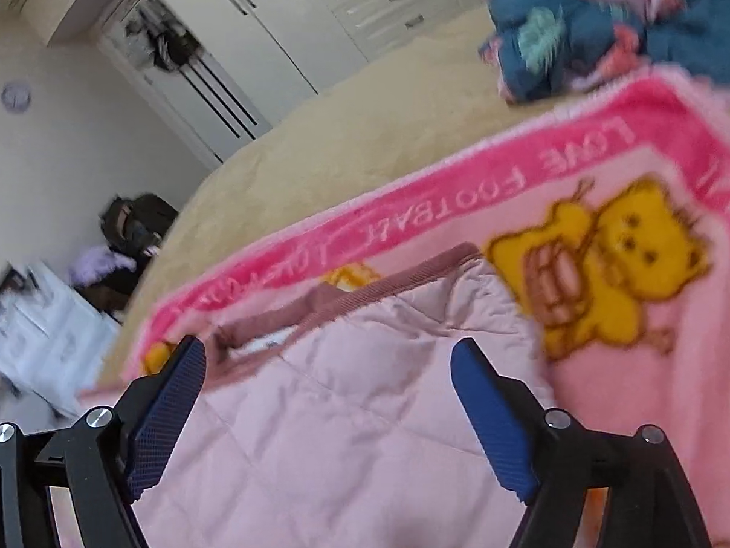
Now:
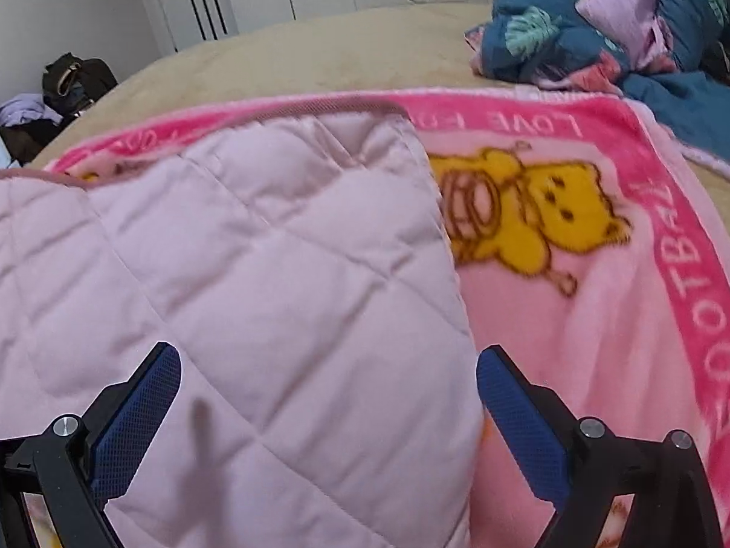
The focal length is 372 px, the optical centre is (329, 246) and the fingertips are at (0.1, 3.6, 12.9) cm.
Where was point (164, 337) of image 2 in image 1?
[332, 547]
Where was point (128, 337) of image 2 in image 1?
out of view
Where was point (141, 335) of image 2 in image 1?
out of view
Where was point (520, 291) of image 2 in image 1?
[622, 366]
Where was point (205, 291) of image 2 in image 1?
[353, 501]
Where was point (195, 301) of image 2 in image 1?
[348, 512]
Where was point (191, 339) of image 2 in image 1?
out of view
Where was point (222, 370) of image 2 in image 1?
out of view
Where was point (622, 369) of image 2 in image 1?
[724, 413]
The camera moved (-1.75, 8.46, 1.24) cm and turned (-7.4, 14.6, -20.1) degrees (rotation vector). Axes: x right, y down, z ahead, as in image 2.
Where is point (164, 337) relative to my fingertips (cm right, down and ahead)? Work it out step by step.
Same point in image 1: (332, 547)
Lens distortion: too large to triangulate
Depth by eye ≈ 14.8 cm
Right of the camera ≈ -7.2 cm
Down from the camera ≈ 4.0 cm
From the fingertips = (right, down, depth) - fingertips = (-7.2, 4.0, 14.8) - (0.1, 3.6, 12.9) = (-7.3, 0.4, 1.9) cm
If I closed now, would that point be between the fingertips? no
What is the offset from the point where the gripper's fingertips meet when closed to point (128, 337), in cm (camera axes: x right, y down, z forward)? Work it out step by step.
Same point in image 1: out of view, so can't triangulate
Depth by eye ≈ 14.8 cm
Right of the camera ≈ -9.1 cm
Down from the camera ≈ 4.2 cm
From the fingertips = (right, down, depth) - fingertips = (-9.1, 4.2, 14.8) - (0.1, 3.6, 12.9) = (-9.2, 0.6, 1.9) cm
If I closed now, would that point be between the fingertips? no
